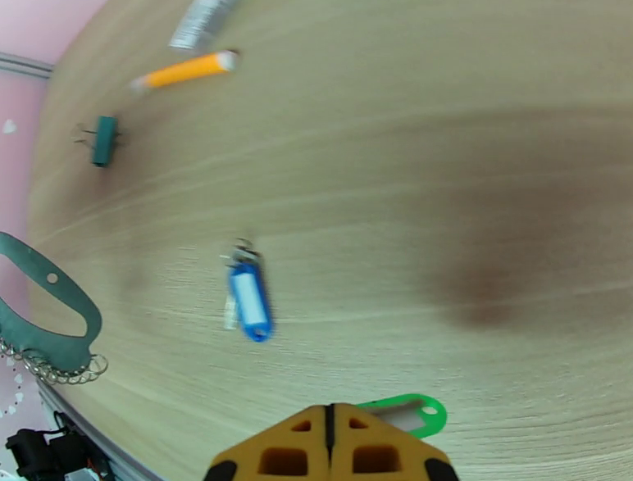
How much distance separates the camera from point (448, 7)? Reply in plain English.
That's 14.8 cm.
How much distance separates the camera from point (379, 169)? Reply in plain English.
That's 16.7 cm.
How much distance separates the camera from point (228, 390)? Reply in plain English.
That's 21.1 cm.
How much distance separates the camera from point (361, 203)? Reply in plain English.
That's 17.1 cm.
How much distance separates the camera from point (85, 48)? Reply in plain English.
That's 42.2 cm.
